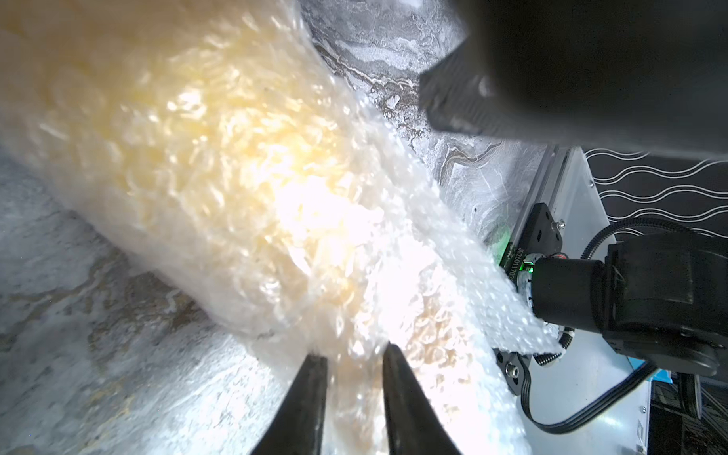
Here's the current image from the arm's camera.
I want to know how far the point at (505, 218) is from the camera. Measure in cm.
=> The camera is 29.3 centimetres from the point at (505, 218).
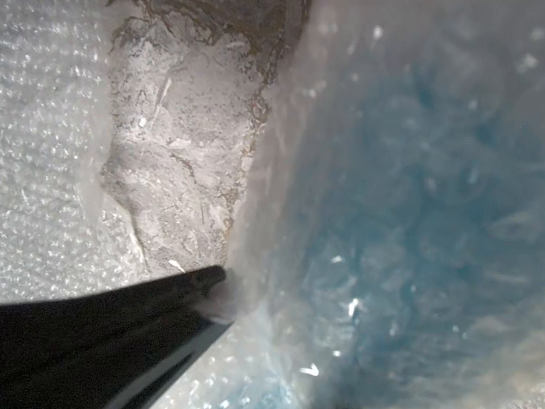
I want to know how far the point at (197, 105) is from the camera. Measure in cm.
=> The camera is 18.5 centimetres from the point at (197, 105).
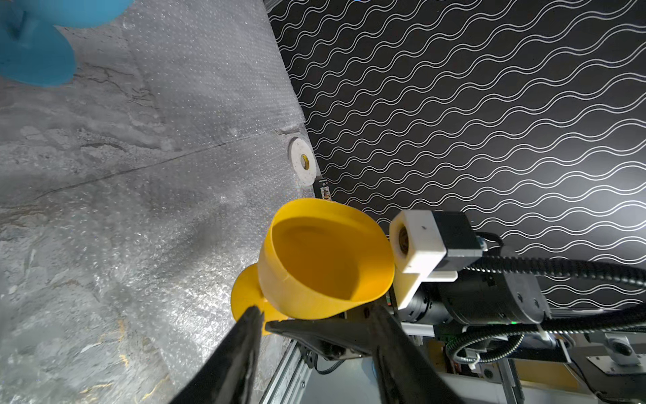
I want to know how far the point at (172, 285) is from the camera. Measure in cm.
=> The camera is 28.9 centimetres from the point at (172, 285).
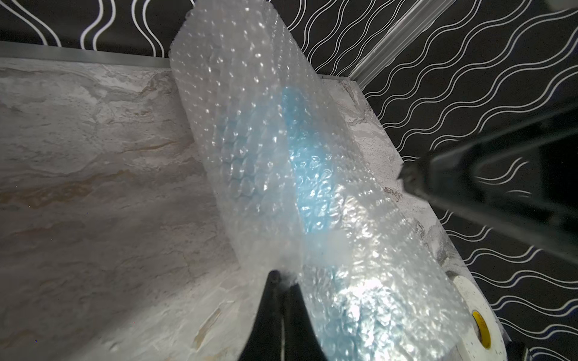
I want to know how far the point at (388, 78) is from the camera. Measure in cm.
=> The camera is 44.6 centimetres from the point at (388, 78).
